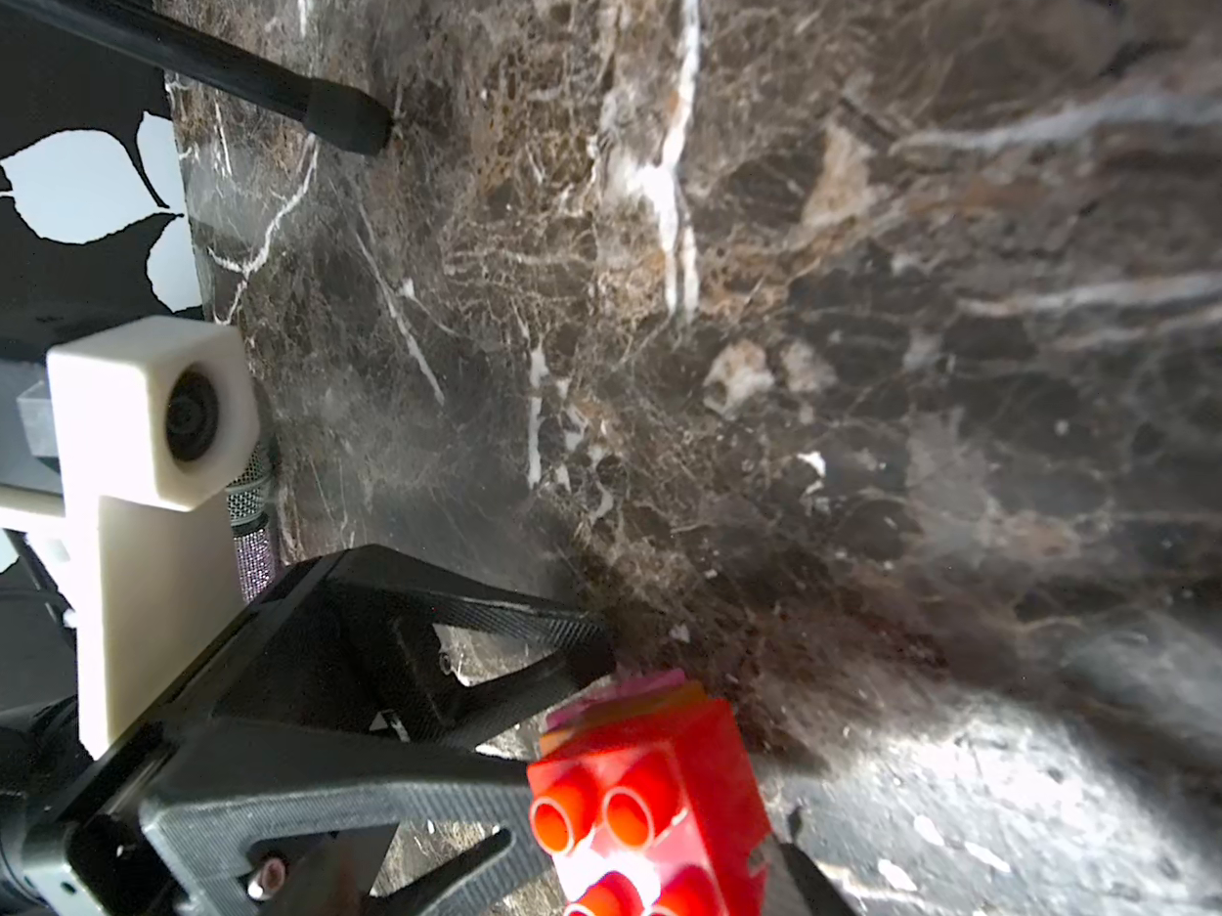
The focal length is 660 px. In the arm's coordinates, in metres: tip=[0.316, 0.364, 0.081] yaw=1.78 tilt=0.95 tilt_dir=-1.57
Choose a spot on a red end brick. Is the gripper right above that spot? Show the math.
Red end brick: pixel (644, 854)
Spot straight below the gripper: (643, 812)
Error right in the image ≈ 0.000 m
Error up in the image ≈ -0.008 m
Image right, in the arm's axes = (cos(yaw), sin(yaw)) = (cos(1.78), sin(1.78)) = (-0.208, 0.978)
Image up, in the arm's axes = (-sin(yaw), cos(yaw)) = (-0.978, -0.208)
Move = error right * image right + error up * image up = 0.000 * (-0.208, 0.978) + (-0.008) * (-0.978, -0.208) = (0.008, 0.002) m
New position = tip + move = (0.316, 0.364) + (0.008, 0.002) = (0.324, 0.366) m
Length of the move = sqrt(0.008^2 + 0.002^2) = 0.008 m
Lined up (within 0.02 m)? 0.008 < 0.02, so yes
